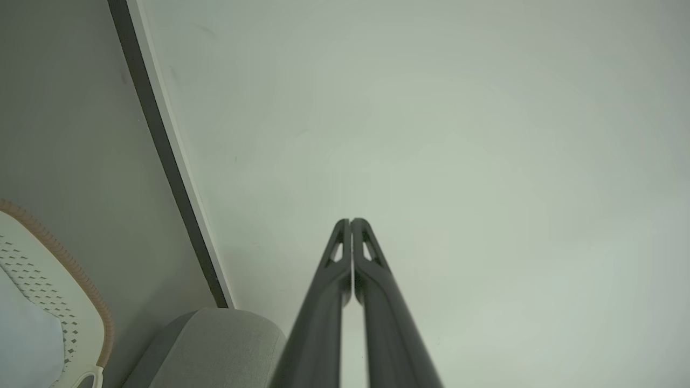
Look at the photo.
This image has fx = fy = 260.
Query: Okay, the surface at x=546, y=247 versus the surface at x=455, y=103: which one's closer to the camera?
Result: the surface at x=455, y=103
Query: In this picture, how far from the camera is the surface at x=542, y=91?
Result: roughly 0.558 meters
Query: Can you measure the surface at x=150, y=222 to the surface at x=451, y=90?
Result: roughly 0.781 meters
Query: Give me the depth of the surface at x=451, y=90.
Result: roughly 0.567 meters
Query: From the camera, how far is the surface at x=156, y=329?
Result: roughly 0.669 meters
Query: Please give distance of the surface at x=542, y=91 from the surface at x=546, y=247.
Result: roughly 0.460 meters
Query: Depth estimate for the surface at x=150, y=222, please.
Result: roughly 0.648 meters
